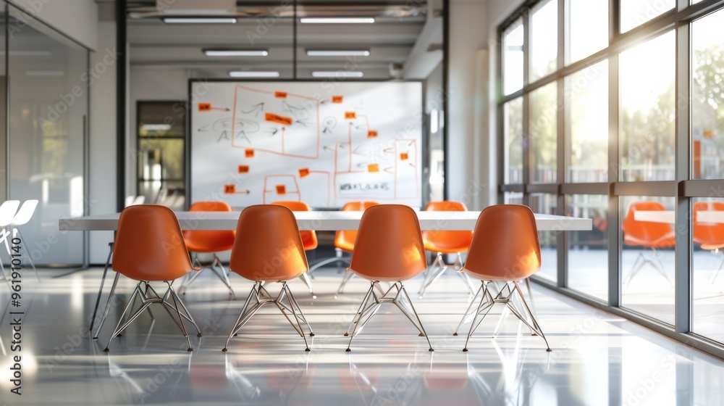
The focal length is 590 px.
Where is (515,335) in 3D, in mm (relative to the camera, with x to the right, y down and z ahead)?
(1003, 865, 3842)

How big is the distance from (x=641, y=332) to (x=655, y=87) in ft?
5.53

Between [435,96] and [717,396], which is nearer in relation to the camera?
[717,396]

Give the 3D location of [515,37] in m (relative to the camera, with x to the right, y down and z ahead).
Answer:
(1.71, -1.85, 6.57)

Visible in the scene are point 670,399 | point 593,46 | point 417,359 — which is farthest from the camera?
point 593,46

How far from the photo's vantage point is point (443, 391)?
2.72m

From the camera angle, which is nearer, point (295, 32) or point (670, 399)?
point (670, 399)

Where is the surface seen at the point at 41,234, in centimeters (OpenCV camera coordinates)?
(-321, 32, 588)

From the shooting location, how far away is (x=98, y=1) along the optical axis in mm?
7070

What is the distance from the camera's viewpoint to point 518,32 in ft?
21.2

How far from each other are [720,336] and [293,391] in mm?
2509

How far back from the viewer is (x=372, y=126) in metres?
7.02

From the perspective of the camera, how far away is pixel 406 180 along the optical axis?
7.03m

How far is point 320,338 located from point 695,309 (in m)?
2.36

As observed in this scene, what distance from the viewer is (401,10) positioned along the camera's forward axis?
7.12 metres

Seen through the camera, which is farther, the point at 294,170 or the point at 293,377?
the point at 294,170

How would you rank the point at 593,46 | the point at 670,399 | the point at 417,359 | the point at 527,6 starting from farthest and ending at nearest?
the point at 527,6, the point at 593,46, the point at 417,359, the point at 670,399

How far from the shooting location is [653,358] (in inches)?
128

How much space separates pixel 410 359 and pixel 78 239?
16.8 ft

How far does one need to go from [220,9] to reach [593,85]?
4.41m

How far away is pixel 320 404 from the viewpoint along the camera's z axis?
256cm

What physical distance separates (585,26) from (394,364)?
3455 mm

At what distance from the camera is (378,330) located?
3.94 m
